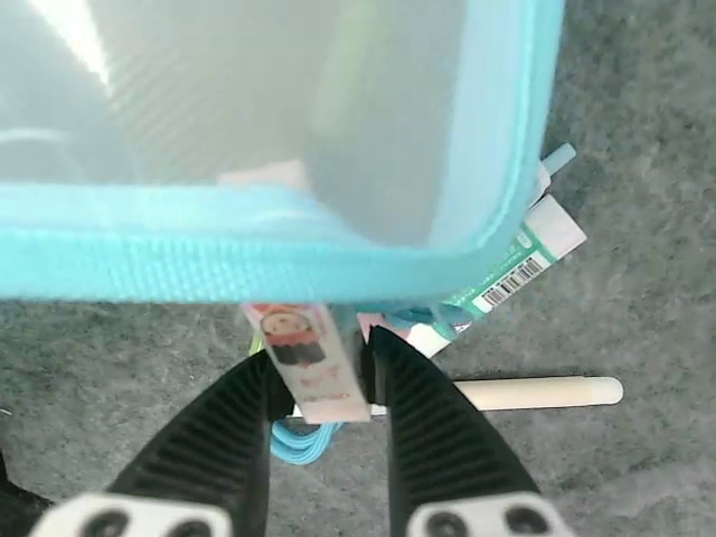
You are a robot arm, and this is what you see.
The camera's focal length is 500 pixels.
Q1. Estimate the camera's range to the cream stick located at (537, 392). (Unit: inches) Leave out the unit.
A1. 8.2

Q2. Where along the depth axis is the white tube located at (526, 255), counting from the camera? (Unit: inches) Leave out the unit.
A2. 6.6

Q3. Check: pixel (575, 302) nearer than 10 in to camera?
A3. yes

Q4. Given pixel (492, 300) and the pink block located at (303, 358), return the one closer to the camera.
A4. pink block located at (303, 358)

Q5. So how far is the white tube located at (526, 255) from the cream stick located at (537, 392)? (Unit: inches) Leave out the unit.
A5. 2.8

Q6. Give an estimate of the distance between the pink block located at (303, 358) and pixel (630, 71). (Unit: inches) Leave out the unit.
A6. 5.3

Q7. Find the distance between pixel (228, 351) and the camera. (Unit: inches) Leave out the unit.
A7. 8.2

